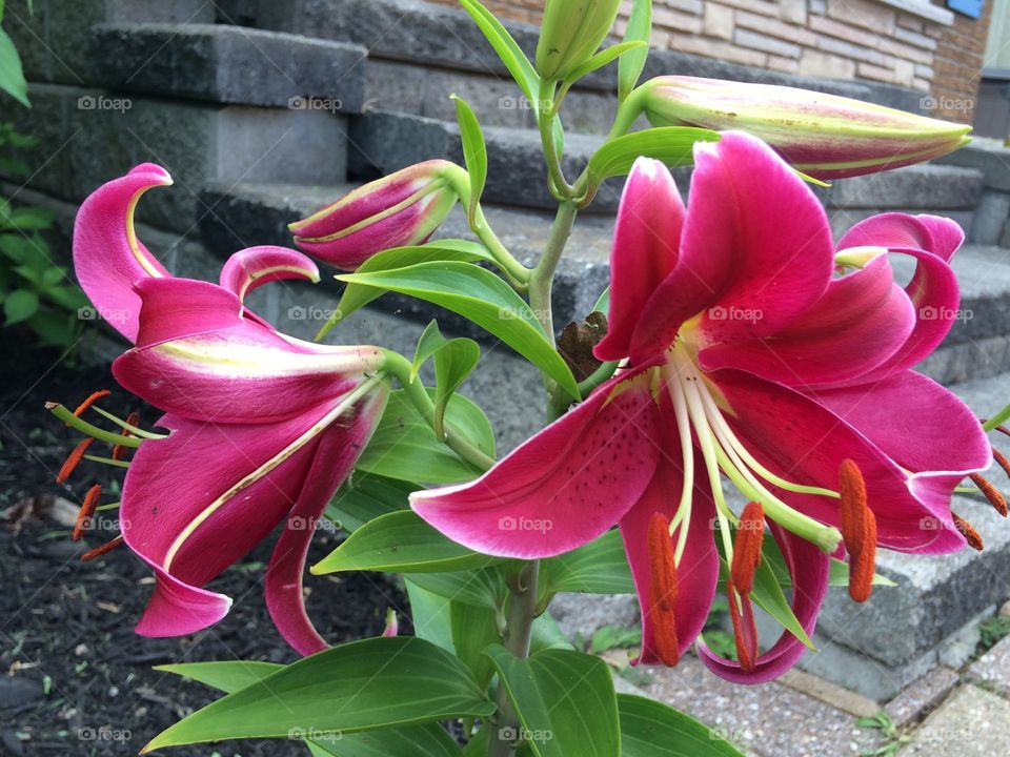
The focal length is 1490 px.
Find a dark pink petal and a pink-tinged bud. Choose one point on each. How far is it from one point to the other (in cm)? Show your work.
Dark pink petal: pixel (228, 359), depth ≈ 52.4 cm
Pink-tinged bud: pixel (805, 123), depth ≈ 50.6 cm
Offset in the image plane ≈ 21.5 cm
Depth offset = 52.4 − 50.6 = 1.8 cm
Distance = √(offset in the image plane² + depth offset²) = √(21.5² + 1.8²) = 21.6 cm
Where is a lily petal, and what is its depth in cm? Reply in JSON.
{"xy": [306, 519], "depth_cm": 54.5}
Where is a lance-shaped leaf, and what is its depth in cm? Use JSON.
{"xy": [477, 308], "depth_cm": 50.7}
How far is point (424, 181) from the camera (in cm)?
60.5
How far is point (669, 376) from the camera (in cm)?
52.2
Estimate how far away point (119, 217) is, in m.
0.540
